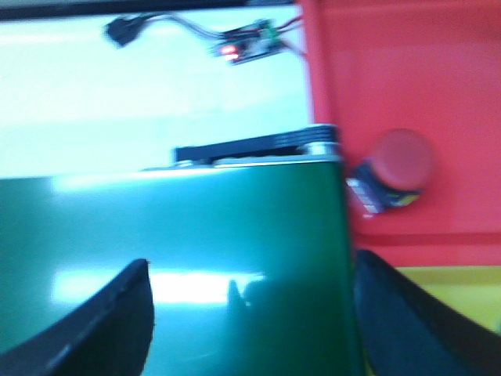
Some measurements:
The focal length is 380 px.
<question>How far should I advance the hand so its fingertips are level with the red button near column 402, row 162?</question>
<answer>Something like 12.0 cm.</answer>
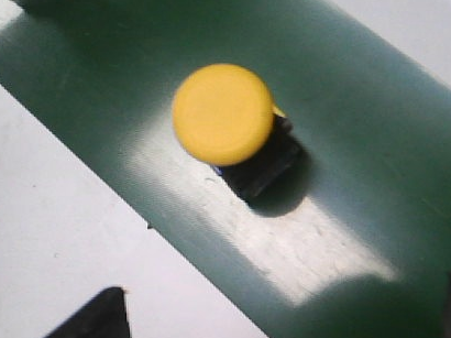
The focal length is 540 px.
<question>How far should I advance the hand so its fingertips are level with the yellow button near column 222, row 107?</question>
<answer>Something like 8.6 cm.</answer>
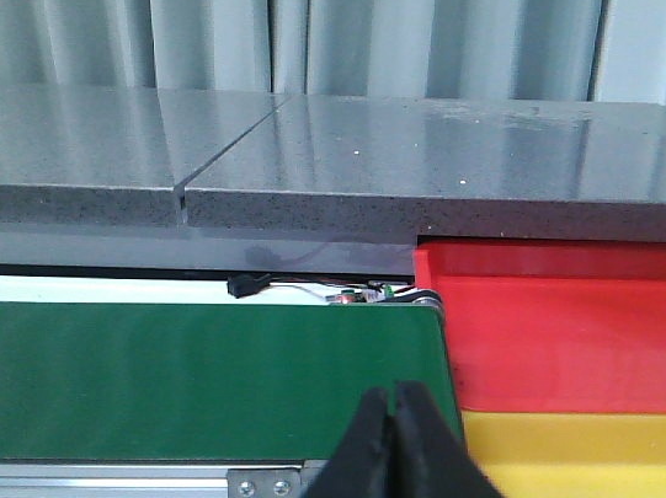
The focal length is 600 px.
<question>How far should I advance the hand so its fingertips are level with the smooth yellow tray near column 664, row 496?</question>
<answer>Something like 18.7 cm.</answer>
